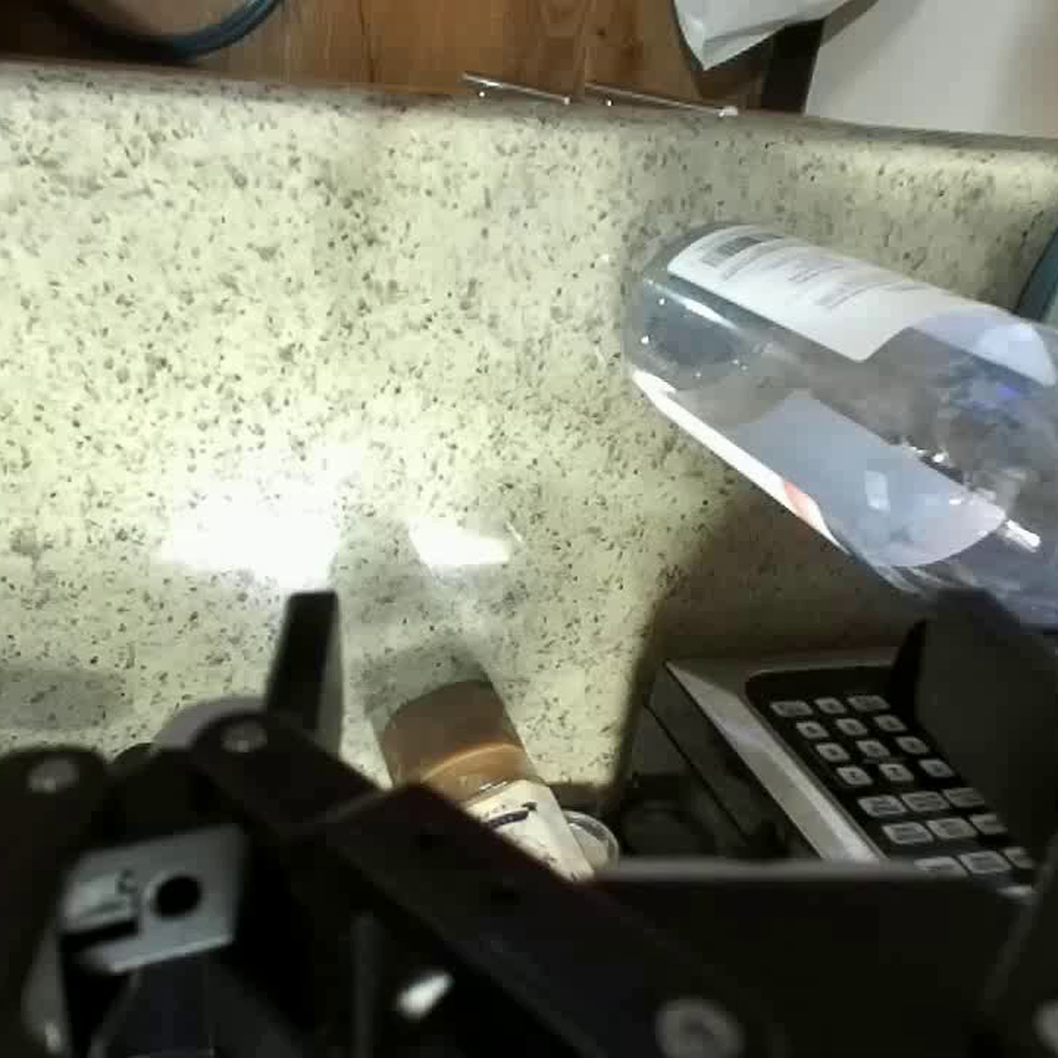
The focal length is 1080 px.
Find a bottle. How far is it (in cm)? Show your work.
Position in the image: (925, 420)
Edge pixels: (921, 594), (1016, 317)
Size in pixels = sqrt((1016 - 921)^2 + (594 - 317)^2) = 293 px
Real size: about 7.7 cm
Distance = focal length * real size / size in pixels = 1080 * 7.7 / 293 = 28.4 cm
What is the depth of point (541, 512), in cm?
46.2
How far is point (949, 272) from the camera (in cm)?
46.8
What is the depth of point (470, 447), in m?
0.440
